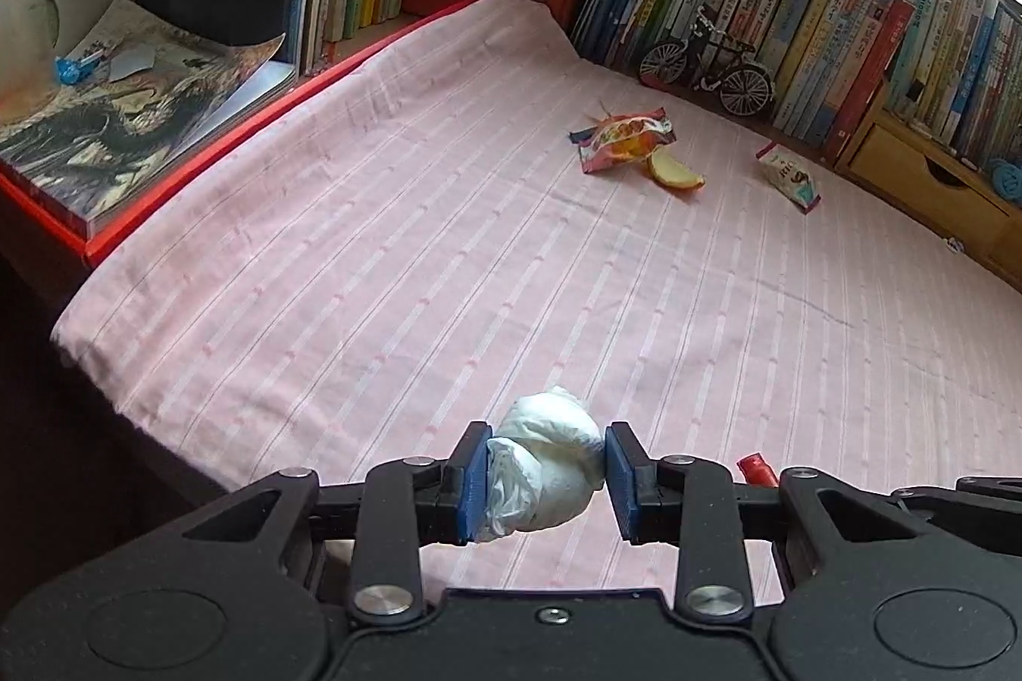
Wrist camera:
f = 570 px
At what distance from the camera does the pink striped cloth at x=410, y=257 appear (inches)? 13.7 in.
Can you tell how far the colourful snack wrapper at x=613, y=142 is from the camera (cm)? 45.3 cm.
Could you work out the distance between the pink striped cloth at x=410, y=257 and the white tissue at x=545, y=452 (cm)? 23.4 cm.
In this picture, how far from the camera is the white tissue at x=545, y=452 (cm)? 14.2 cm.
